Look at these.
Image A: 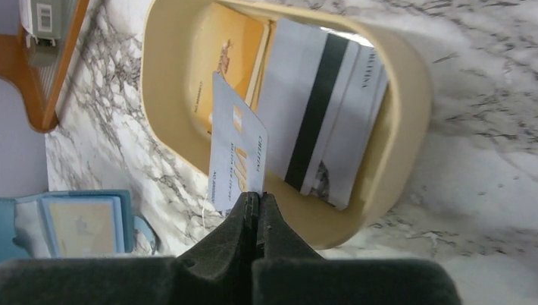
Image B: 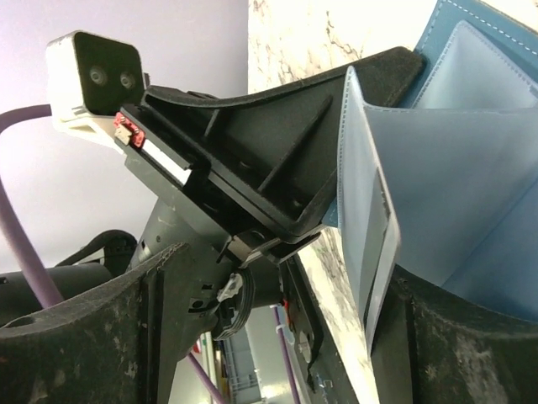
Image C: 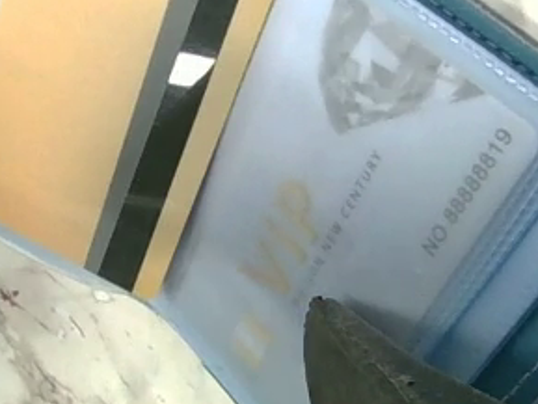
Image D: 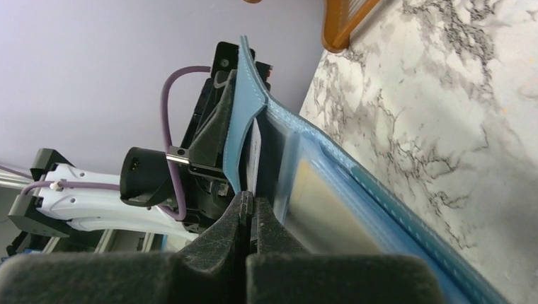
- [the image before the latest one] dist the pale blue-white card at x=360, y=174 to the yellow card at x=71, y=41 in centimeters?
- They're about 6.6 cm apart.
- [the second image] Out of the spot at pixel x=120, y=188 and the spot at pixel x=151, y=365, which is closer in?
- That's the spot at pixel x=151, y=365.
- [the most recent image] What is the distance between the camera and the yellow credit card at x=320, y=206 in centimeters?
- Estimated at 11.2 cm.
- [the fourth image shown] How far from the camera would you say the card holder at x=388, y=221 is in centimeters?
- About 8.7 cm.
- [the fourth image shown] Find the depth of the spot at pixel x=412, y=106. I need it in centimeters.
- The spot at pixel x=412, y=106 sits about 28.6 cm away.
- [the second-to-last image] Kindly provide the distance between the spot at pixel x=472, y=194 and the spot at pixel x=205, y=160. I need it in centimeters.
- Looks like 5.6 cm.
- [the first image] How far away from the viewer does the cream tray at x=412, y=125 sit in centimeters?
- Estimated at 12.5 cm.
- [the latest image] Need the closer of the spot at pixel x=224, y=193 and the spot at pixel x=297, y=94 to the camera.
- That's the spot at pixel x=224, y=193.
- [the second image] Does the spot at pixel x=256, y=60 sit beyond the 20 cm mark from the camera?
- Yes
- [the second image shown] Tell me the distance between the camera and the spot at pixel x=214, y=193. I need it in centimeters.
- About 16.7 cm.
